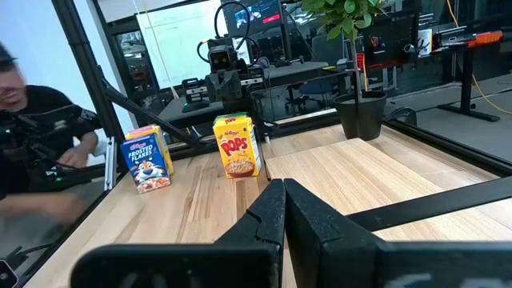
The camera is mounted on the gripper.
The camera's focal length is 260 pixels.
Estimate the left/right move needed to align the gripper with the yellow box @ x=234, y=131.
To line the gripper up with the yellow box @ x=234, y=131, it needs to move 71 mm to the left.
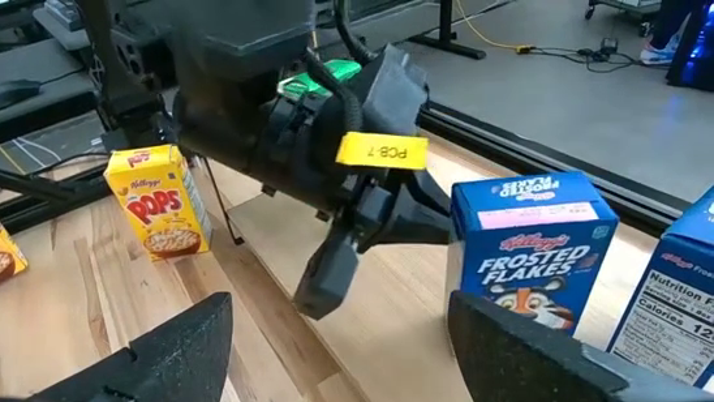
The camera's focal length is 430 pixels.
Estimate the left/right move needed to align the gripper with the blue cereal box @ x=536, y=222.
To line the gripper up with the blue cereal box @ x=536, y=222, it needs to move 101 mm to the right.
